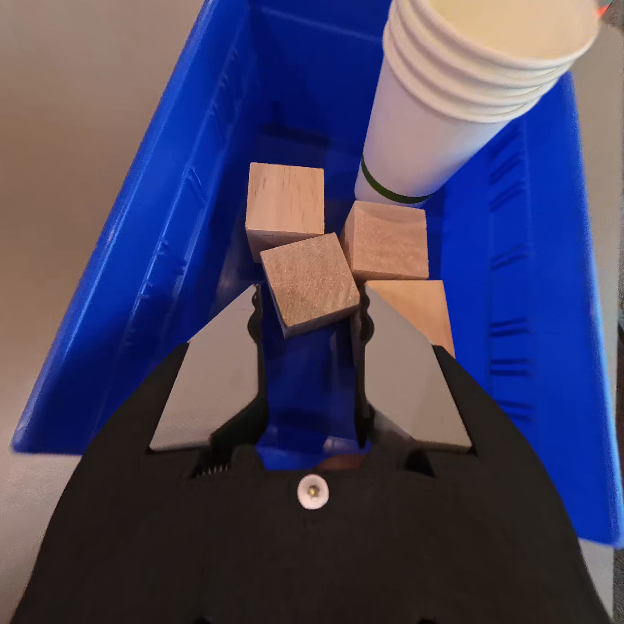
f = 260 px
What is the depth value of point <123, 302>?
0.114 metres
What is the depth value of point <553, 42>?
0.110 metres
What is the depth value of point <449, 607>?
0.038 metres
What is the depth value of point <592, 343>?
0.116 metres
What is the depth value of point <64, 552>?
0.045 metres
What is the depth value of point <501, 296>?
0.166 metres
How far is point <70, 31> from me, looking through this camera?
0.252 metres
